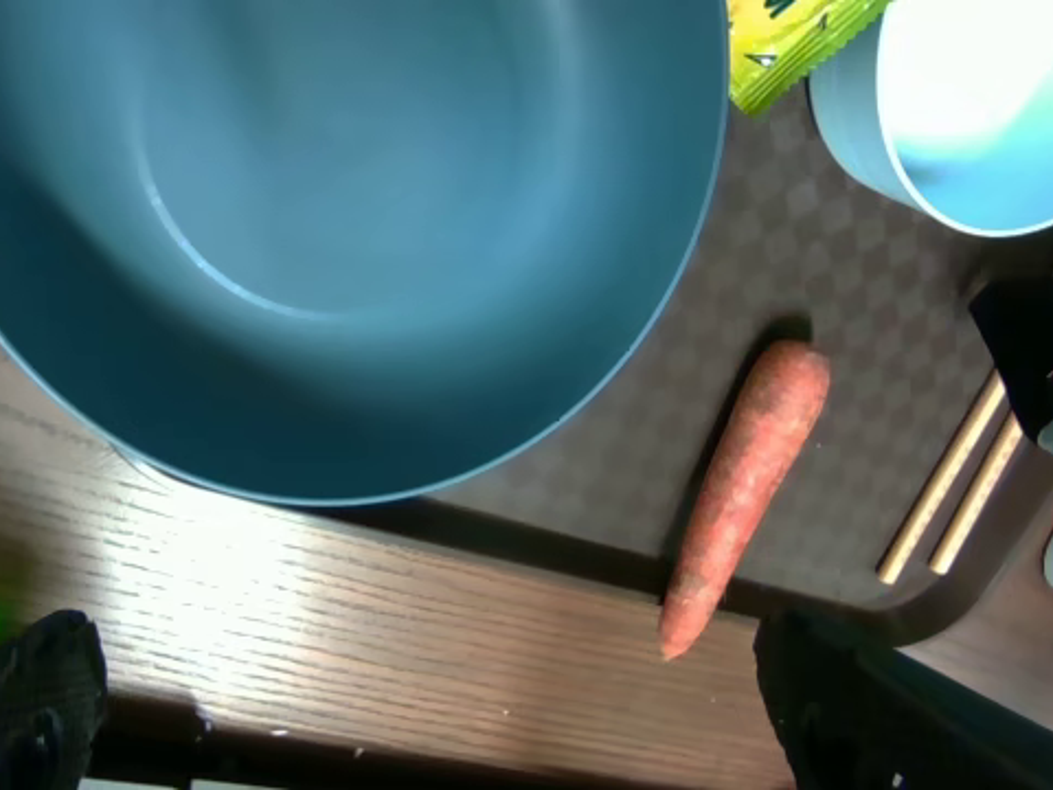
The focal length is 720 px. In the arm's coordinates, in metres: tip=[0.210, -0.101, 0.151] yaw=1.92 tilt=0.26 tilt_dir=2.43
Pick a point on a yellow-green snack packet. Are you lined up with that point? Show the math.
Yellow-green snack packet: at (786, 34)
Spot straight below the gripper: (319, 355)
Gap right in the image ~ 0.134 m
Gap up in the image ~ 0.096 m
Image right, in the arm's axes = (cos(yaw), sin(yaw)) = (cos(1.92), sin(1.92)) = (-0.342, 0.940)
Image up, in the arm's axes = (-sin(yaw), cos(yaw)) = (-0.940, -0.342)
Move = gap right * image right + gap up * image up = 0.134 * (-0.342, 0.940) + 0.096 * (-0.940, -0.342) = (-0.136, 0.093) m
Target = tip + move = (0.210, -0.101) + (-0.136, 0.093) = (0.074, -0.008) m
Length of the move = sqrt((-0.136)**2 + 0.093**2) = 0.165 m
Lined up (within 0.02 m)? 0.165 >= 0.02, so no
